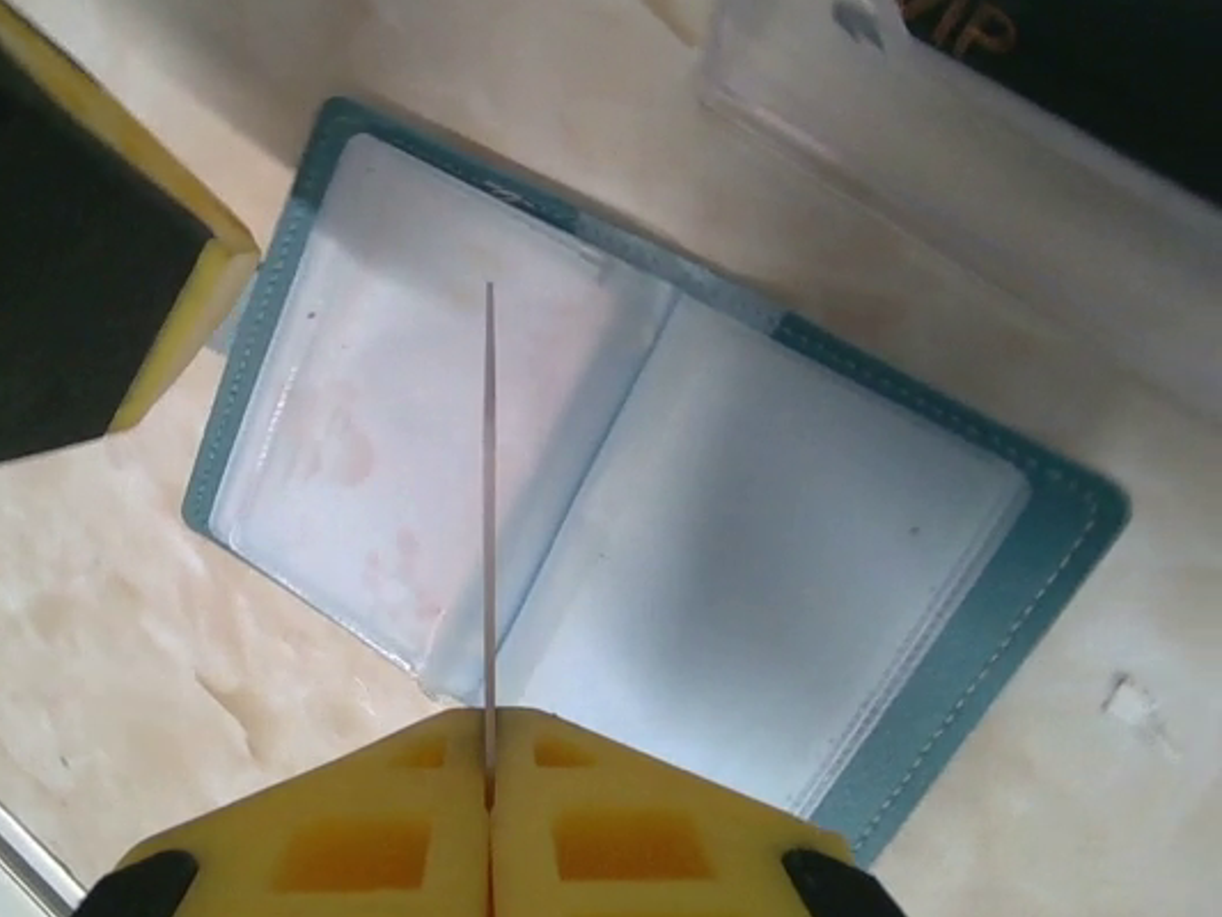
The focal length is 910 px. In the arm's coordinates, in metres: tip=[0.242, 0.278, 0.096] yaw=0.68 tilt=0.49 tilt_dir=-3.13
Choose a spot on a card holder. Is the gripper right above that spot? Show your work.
Card holder: pixel (780, 565)
Going straight down, the gripper lands at: (649, 554)
Error right in the picture ~ 0.022 m
Error up in the picture ~ 0.000 m
Picture right, in the arm's axes = (cos(yaw), sin(yaw)) = (cos(0.68), sin(0.68)) = (0.778, 0.629)
Picture up, in the arm's axes = (-sin(yaw), cos(yaw)) = (-0.629, 0.778)
Move = error right * picture right + error up * picture up = 0.022 * (0.778, 0.629) + 0.000 * (-0.629, 0.778) = (0.017, 0.014) m
Goal = tip + move = (0.242, 0.278) + (0.017, 0.014) = (0.259, 0.292) m
Length of the move = sqrt(0.017**2 + 0.014**2) = 0.022 m
Lined up (within 0.02 m)? 0.022 >= 0.02, so no
